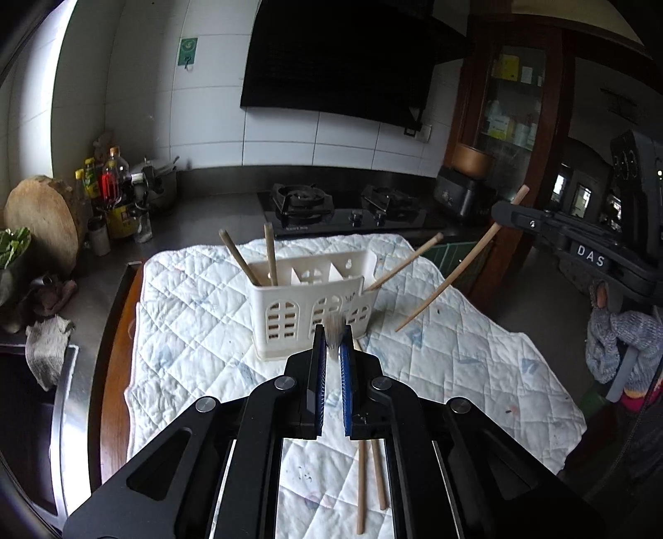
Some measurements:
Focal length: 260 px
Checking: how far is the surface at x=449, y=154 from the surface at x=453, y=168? 0.33 m
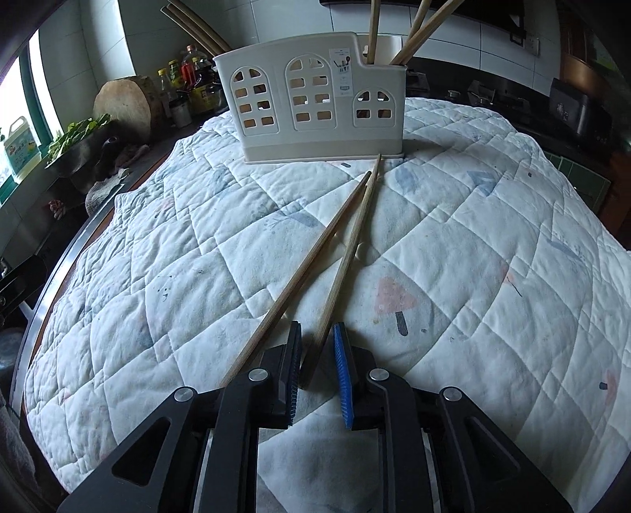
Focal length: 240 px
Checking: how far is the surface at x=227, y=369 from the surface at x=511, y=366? 0.16 m
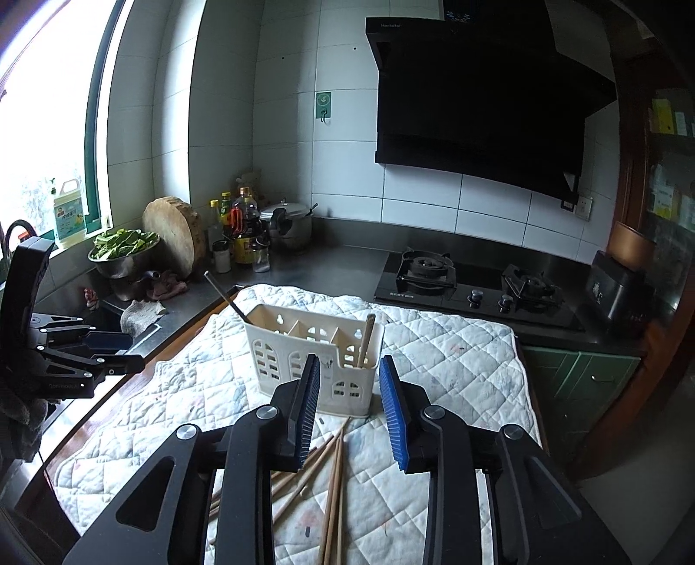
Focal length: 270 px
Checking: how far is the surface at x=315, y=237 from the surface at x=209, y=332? 0.77 m
